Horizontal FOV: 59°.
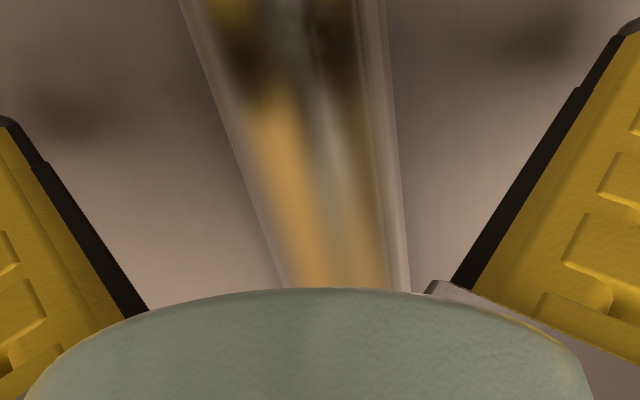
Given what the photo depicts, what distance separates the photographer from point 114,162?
151 millimetres

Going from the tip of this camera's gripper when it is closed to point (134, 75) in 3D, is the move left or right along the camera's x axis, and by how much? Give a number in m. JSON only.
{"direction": "left", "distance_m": 0.042}

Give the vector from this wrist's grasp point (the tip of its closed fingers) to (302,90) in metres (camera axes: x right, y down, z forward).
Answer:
(-0.001, -0.004, -0.023)

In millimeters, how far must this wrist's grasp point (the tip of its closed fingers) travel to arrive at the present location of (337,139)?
16

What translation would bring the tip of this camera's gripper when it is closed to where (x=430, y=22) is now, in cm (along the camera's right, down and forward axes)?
(2.6, -2.5, 0.7)

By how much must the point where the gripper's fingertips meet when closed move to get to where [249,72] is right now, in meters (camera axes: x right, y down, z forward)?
(-0.010, -0.007, -0.025)

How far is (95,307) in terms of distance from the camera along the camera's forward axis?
7.3 centimetres

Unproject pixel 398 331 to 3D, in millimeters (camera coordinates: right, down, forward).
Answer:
(6, 10, 45)

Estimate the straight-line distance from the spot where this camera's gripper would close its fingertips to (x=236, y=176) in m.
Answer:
0.04

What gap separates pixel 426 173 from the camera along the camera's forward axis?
0.16 metres

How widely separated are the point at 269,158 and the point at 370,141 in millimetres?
20

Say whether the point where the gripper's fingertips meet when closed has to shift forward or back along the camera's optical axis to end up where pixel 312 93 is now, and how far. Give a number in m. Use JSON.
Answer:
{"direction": "back", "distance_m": 0.022}

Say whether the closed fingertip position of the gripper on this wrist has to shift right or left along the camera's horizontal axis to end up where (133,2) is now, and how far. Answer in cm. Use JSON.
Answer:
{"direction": "left", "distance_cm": 3.8}

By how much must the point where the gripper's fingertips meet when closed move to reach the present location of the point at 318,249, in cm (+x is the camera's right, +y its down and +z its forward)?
(0.1, 2.5, 0.7)

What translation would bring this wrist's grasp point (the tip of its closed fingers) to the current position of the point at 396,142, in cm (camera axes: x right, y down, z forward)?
(1.8, 0.2, 0.2)

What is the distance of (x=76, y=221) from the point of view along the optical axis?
0.09 meters

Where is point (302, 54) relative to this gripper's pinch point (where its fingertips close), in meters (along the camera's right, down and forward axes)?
(-0.001, -0.009, -0.028)

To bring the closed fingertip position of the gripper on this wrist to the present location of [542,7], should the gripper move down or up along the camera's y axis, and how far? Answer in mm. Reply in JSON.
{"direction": "up", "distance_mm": 27}

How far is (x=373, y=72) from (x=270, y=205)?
0.04 metres

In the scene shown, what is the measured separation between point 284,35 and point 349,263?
0.193 feet
